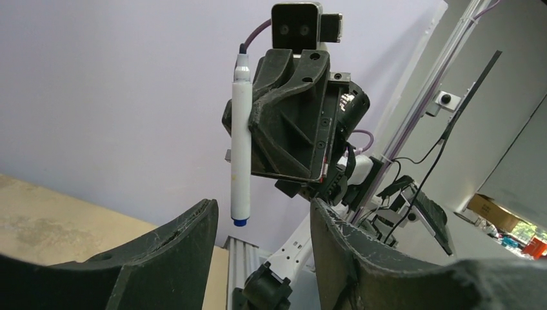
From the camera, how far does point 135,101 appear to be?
677 millimetres

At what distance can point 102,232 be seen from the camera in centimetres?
62.3

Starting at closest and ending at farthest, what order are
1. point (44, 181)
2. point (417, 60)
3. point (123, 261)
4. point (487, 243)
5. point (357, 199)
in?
point (123, 261)
point (357, 199)
point (44, 181)
point (417, 60)
point (487, 243)

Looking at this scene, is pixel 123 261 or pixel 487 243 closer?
pixel 123 261

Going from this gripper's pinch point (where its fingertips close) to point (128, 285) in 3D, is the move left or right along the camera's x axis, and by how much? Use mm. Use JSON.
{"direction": "left", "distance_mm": 25}

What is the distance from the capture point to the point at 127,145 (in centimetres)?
70.4

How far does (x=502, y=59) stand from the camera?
8.239ft

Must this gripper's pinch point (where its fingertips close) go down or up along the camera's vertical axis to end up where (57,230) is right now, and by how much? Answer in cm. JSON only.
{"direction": "down", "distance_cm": 12.7}

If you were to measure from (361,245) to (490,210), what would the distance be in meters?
3.41

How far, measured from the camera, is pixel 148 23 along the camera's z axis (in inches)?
24.91

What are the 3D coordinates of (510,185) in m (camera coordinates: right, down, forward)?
(2.301, 0.273, 2.710)

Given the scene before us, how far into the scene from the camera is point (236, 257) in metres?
0.76

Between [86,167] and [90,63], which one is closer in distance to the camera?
[90,63]

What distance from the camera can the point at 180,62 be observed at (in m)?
0.67

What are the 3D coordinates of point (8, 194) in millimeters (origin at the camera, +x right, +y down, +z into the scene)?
(-581, 79, 595)

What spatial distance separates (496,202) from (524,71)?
4.186ft

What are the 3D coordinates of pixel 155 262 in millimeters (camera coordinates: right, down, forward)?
(-32, 27, 71)

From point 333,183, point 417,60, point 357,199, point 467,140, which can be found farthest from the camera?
point 467,140

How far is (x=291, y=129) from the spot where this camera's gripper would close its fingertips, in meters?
0.05

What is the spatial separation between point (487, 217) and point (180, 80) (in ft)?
10.48

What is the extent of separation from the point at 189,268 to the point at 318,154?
0.12 meters

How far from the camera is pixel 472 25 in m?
0.71

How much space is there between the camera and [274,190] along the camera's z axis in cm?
79.4

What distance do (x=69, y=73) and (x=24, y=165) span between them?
0.853ft

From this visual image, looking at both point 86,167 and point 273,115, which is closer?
point 273,115

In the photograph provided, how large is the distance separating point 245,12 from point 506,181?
3.23 metres

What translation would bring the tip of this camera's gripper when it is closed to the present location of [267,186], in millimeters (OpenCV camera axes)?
(-21, 56, 640)
